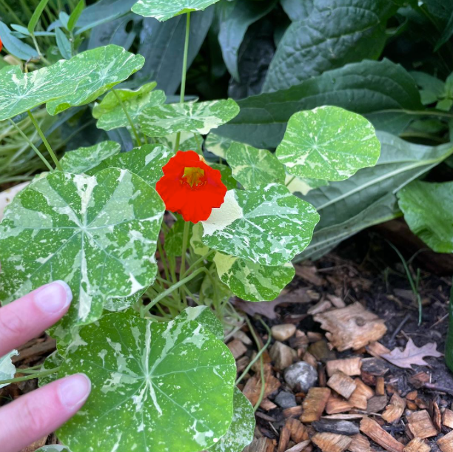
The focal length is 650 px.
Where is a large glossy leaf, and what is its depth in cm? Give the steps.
Pixel: (327, 90)
Endpoints: (216, 132), (413, 81)
Span in pixels = sqrt((413 - 216)^2 + (132 - 81)^2) = 203 px
Real span ≈ 18.4 cm
Distance = focal length * real span / span in pixels = 650 * 18.4 / 203 = 58.9 cm
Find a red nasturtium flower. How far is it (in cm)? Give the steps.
Pixel: (191, 186)
Endpoints: (170, 158), (210, 214)
Span in pixels = sqrt((210 - 170)^2 + (214 - 158)^2) = 69 px
Real span ≈ 4.0 cm
Distance = focal length * real span / span in pixels = 650 * 4.0 / 69 = 37.7 cm
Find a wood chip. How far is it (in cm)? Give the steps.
Pixel: (314, 404)
Endpoints: (304, 422), (323, 388)
Span in pixels = sqrt((323 - 304)^2 + (422 - 388)^2) = 39 px
Real span ≈ 2.9 cm
Distance = focal length * real span / span in pixels = 650 * 2.9 / 39 = 48.3 cm
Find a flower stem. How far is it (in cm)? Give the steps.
Pixel: (183, 72)
Endpoints: (176, 151), (189, 12)
Span in pixels = sqrt((189 - 176)^2 + (151 - 12)^2) = 140 px
Real span ≈ 9.4 cm
Distance = focal length * real span / span in pixels = 650 * 9.4 / 140 = 43.6 cm
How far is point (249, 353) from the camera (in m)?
0.522
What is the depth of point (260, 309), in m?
0.550
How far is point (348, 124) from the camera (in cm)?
45.2
